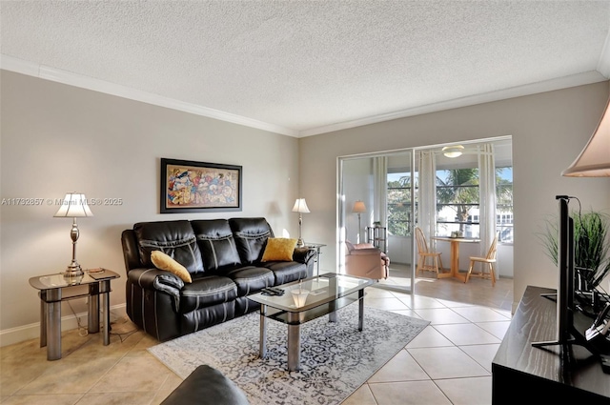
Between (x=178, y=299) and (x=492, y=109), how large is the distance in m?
4.18

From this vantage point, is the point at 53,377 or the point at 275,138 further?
the point at 275,138

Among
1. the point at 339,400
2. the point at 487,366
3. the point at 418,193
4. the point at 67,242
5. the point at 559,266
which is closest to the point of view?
the point at 559,266

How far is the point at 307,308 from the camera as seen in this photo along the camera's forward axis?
249 cm

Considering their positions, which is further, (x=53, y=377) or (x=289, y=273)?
(x=289, y=273)

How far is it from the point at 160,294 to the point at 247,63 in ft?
7.64

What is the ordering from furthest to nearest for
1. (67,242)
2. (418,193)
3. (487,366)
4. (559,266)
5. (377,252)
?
1. (418,193)
2. (377,252)
3. (67,242)
4. (487,366)
5. (559,266)

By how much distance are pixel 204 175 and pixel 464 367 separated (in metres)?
3.72

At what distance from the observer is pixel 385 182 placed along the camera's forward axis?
195 inches

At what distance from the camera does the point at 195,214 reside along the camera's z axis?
4301mm

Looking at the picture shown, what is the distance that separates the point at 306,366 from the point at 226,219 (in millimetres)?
2568

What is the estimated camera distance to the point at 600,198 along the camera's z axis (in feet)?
10.3

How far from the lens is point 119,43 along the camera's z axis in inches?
102

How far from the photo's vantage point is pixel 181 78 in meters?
3.33

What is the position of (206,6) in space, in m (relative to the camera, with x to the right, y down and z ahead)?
(-0.68, -1.36, 2.12)

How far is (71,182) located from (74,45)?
137cm

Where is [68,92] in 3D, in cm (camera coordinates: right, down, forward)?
(-247, -114, 320)

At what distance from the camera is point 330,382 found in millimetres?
2230

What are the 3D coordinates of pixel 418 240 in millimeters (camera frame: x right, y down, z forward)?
(2184, 731, 5879)

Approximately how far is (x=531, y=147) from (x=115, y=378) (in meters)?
4.65

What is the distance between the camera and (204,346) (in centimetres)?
279

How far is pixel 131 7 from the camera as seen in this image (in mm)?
2131

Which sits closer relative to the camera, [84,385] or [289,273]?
[84,385]
